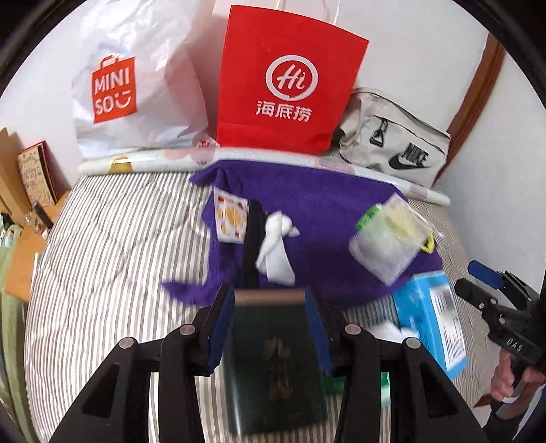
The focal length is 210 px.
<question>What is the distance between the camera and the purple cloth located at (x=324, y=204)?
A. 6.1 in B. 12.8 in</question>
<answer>B. 12.8 in</answer>
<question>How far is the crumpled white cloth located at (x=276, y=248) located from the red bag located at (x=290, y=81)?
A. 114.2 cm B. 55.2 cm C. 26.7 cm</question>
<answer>C. 26.7 cm</answer>
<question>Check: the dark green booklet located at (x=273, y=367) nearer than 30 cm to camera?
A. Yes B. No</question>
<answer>A. Yes</answer>
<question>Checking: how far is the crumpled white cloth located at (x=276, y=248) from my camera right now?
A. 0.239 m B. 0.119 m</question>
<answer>A. 0.239 m</answer>
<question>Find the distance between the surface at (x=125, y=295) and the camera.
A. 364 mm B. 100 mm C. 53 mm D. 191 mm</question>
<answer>D. 191 mm</answer>
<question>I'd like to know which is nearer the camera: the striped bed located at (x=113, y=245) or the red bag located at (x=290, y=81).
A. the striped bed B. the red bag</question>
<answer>A. the striped bed</answer>
